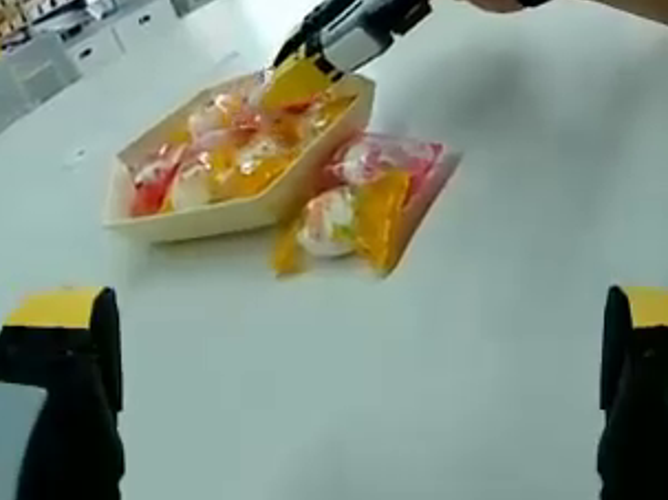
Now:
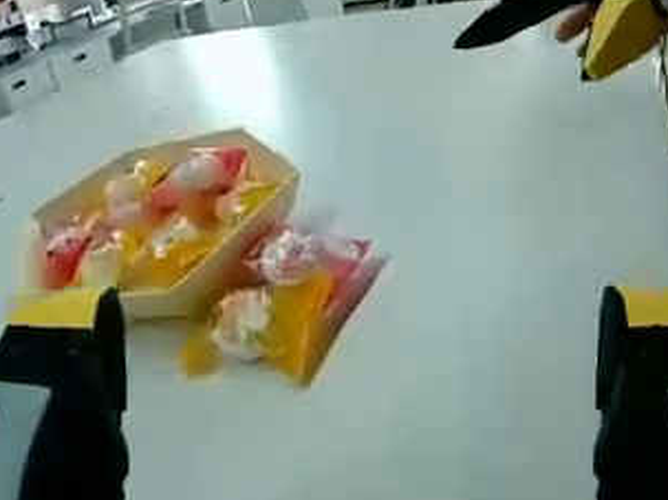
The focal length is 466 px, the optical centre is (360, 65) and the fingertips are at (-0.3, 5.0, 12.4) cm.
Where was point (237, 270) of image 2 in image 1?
[320, 176]
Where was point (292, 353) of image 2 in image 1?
[375, 245]
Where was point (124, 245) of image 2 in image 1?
[212, 165]
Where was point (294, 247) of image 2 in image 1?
[373, 151]
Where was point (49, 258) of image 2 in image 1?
[138, 190]
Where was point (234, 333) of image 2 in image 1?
[321, 231]
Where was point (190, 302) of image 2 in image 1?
[275, 211]
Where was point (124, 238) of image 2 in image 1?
[212, 160]
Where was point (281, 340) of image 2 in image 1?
[365, 231]
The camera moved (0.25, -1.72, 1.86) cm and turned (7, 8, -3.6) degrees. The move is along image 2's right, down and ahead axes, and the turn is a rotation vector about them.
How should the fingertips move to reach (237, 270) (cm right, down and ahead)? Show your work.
Same point in image 1: (320, 176)
Lens distortion: too large to triangulate
Depth by eye ≈ 21.5 cm
Right of the camera ≈ -6.3 cm
Down from the camera ≈ 10.5 cm
From the fingertips = (right, down, depth) - fingertips = (-6.3, 10.5, 21.5) - (-0.3, 5.0, 12.4) = (-6.0, 5.5, 9.1) cm
Between the fingers? no
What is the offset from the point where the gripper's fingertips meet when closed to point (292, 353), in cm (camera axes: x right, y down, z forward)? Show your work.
Same point in image 1: (375, 245)
Lens distortion: too large to triangulate
Depth by eye ≈ 16.3 cm
Right of the camera ≈ -2.8 cm
Down from the camera ≈ 11.9 cm
From the fingertips = (right, down, depth) - fingertips = (-2.8, 11.9, 16.3) - (-0.3, 5.0, 12.4) = (-2.5, 6.9, 3.9) cm
Between the fingers? no
